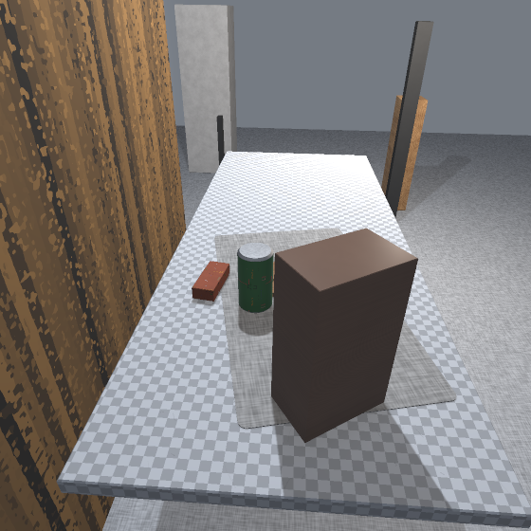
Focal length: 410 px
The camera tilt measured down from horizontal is 32 degrees.
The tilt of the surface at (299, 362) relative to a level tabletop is 90 degrees.
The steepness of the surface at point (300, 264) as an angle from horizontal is 0 degrees.
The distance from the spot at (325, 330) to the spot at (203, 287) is 15.9 in.
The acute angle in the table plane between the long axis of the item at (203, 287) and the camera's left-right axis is 77 degrees.
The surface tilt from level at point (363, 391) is 90 degrees.
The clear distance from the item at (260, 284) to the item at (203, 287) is 1.9 in.
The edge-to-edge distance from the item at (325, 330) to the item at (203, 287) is 10.2 in.
